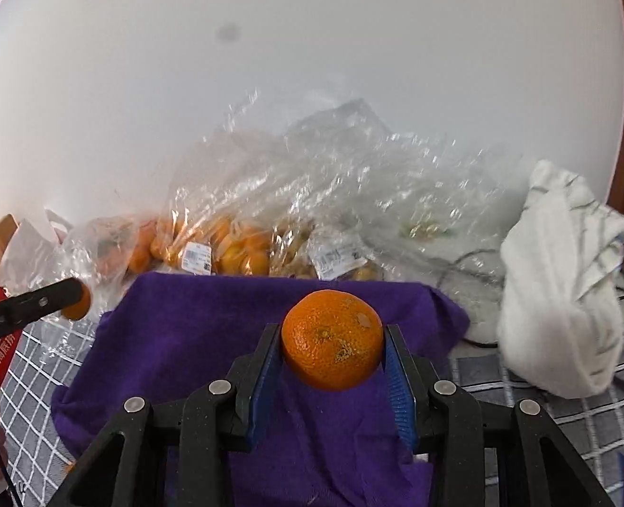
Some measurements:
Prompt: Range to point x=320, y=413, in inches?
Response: 7.8

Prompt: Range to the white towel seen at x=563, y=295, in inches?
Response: 6.1

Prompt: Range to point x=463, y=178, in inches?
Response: 10.8

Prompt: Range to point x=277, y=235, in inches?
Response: 13.7

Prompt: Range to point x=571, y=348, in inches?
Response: 5.3

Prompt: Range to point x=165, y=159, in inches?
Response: 15.5

